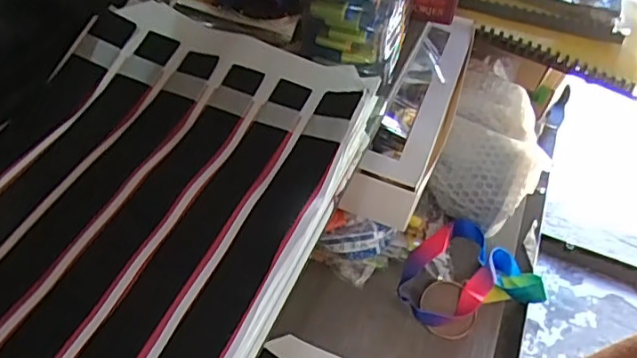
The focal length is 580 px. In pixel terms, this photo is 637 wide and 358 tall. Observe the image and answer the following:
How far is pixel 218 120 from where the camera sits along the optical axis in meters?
0.388

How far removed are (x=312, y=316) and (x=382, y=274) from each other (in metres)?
0.099

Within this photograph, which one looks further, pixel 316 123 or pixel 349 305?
pixel 349 305

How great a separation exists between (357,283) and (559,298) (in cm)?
117.1

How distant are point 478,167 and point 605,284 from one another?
3.929ft

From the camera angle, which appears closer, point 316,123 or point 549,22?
point 316,123

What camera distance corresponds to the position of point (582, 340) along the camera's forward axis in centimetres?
153.1

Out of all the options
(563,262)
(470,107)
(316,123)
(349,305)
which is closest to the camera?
(316,123)

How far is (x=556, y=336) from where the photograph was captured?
1527 millimetres

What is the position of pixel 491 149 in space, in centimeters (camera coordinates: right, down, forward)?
(20.5, -3.5, 69.1)

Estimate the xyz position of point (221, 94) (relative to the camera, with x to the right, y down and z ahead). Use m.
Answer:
(-0.066, -0.057, 0.393)

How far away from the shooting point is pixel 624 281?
167.1 cm

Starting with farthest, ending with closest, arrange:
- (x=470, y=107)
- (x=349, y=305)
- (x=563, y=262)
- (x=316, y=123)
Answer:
(x=563, y=262) > (x=470, y=107) > (x=349, y=305) > (x=316, y=123)

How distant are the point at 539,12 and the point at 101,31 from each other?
572 mm

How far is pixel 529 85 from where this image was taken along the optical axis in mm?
769

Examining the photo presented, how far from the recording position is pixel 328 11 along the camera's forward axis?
1.403 feet

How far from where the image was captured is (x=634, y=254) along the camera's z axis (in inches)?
67.55

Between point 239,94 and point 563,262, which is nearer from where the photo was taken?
point 239,94

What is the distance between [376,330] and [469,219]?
0.193 m

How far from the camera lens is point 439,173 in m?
0.694

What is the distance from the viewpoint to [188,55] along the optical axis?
0.414 meters

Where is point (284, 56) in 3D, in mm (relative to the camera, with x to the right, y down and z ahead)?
(-24, -87, 416)

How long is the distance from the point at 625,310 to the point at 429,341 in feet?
4.011
